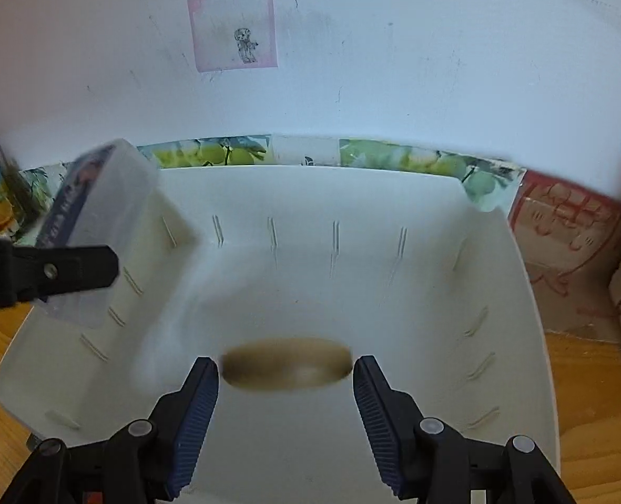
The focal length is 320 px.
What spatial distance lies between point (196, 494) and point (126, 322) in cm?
16.5

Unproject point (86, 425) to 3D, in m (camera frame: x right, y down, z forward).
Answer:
(-0.173, 0.132, 0.180)

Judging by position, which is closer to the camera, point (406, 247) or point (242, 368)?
point (242, 368)

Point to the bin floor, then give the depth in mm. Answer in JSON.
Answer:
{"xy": [413, 329], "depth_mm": 239}

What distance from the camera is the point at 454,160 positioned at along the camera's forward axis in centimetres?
23.2

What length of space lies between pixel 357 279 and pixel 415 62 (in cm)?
18.4

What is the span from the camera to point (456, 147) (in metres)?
0.231

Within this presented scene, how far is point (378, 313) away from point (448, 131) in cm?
15.5

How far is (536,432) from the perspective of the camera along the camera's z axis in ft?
0.333

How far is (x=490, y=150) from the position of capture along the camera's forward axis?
8.76 inches

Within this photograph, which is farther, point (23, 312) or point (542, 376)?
point (23, 312)

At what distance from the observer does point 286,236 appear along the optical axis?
29.9 centimetres

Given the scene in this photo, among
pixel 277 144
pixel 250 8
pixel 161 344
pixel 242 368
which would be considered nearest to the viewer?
pixel 242 368

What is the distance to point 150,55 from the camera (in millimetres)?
227

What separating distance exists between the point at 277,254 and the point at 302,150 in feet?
0.327

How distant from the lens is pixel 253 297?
0.271 meters

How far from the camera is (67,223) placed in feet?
0.375

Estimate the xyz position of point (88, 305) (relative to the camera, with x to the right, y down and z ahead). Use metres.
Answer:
(-0.094, 0.021, 0.114)
